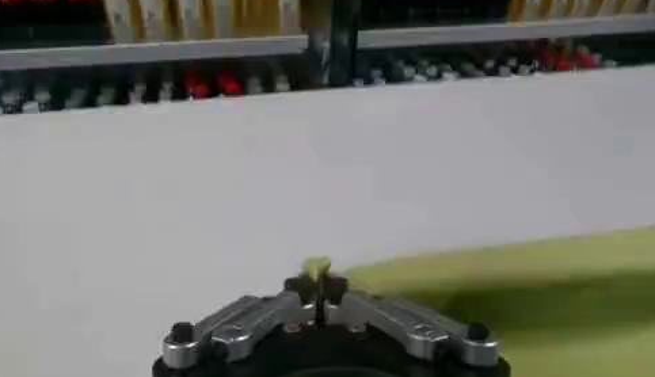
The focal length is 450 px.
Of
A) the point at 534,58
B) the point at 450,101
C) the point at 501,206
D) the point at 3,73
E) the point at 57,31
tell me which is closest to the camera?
the point at 501,206

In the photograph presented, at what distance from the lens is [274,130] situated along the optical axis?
1.488ft

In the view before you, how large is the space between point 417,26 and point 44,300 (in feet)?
3.375

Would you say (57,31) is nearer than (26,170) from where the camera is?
No

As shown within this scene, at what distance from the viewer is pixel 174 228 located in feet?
1.041

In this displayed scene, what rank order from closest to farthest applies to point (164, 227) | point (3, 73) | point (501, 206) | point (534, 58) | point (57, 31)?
point (164, 227) → point (501, 206) → point (57, 31) → point (3, 73) → point (534, 58)

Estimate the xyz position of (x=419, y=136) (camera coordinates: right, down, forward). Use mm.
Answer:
(92, -53, 460)

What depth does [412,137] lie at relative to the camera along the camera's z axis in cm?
45.6

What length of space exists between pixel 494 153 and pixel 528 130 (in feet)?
0.242

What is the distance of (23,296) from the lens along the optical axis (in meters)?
0.256

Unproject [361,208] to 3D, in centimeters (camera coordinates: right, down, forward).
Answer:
(2.5, 1.5, 35.1)

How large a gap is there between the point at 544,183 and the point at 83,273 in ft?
1.192

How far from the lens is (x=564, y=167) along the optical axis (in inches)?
16.54

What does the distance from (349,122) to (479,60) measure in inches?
40.82

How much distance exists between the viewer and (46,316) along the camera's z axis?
0.801 feet

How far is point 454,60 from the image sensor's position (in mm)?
1359

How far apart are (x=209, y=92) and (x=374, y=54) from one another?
1.650 ft

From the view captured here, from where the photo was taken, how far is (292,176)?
0.383 meters

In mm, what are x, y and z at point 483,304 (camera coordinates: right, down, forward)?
(87, 65, 263)

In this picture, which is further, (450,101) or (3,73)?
(3,73)

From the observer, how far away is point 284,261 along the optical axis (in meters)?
0.296

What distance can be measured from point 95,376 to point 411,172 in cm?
28.3

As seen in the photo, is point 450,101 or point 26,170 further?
point 450,101
